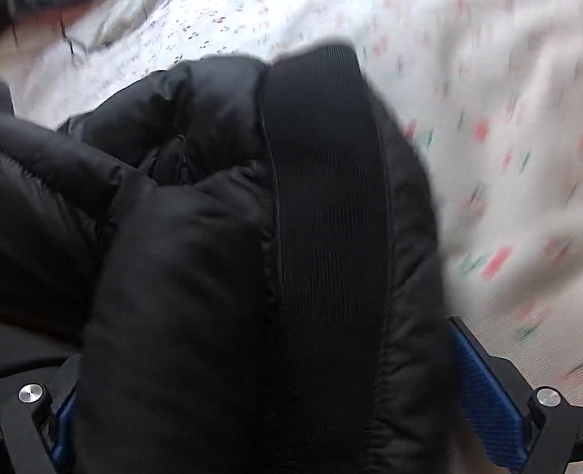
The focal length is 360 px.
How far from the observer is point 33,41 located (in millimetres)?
757

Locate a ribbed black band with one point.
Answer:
(324,201)

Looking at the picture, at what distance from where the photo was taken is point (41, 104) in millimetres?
642

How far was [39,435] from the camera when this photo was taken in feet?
0.167

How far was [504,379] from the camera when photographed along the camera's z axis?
2.97 inches

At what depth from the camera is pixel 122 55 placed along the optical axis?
550 millimetres

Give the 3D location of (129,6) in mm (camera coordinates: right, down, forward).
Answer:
(-340, -484, 593)

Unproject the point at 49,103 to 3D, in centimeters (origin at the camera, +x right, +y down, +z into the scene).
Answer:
(-53.4, -29.1, 62.9)

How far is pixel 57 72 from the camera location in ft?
2.172

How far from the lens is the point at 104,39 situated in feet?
1.972

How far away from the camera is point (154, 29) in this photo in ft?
1.777

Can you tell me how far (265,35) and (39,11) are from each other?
2.960 feet
